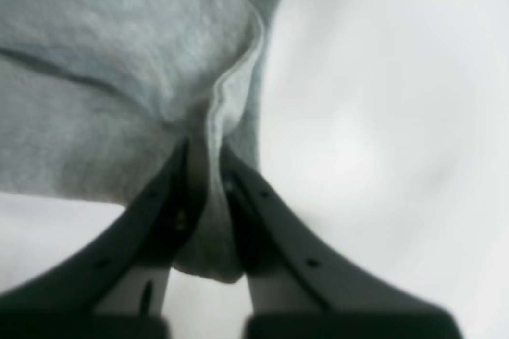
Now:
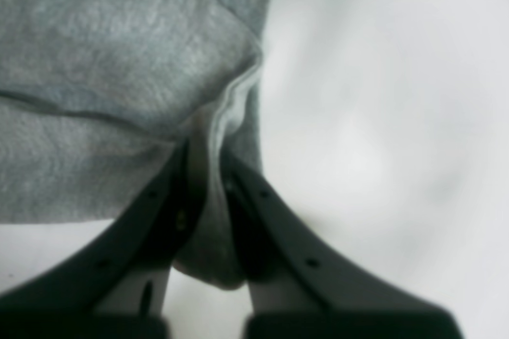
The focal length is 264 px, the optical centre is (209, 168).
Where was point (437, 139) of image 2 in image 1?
[407, 125]
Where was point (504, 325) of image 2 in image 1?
[475, 300]
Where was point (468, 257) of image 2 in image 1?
[439, 236]
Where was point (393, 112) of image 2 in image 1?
[365, 100]
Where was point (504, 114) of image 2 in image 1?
[469, 99]
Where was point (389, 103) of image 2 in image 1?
[361, 91]
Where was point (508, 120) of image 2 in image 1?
[473, 105]
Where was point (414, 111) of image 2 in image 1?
[384, 98]
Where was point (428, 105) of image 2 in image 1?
[397, 93]
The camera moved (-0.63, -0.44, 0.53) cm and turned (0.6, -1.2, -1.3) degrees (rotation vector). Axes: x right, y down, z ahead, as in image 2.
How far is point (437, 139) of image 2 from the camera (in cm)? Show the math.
In image 1: (407, 125)
Lens distortion: small
Without the rotation = (407, 125) rotated by (-0.6, 1.2, 1.3) degrees = (416, 132)
Parallax in x = 416 - 437 = -21 px
Pixels from centre = 416 - 209 = 207 px
Depth = (focal length * move right - pixels from centre * move ahead) / parallax = (264 * (-0.63) - 207 * 0.53) / (-21) = (-166.32 - 109.71) / (-21) = -276.03 / (-21) = 13.1 cm
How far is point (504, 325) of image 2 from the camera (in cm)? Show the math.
In image 1: (475, 300)
Lens distortion: too large to triangulate
Depth: about 13.2 cm
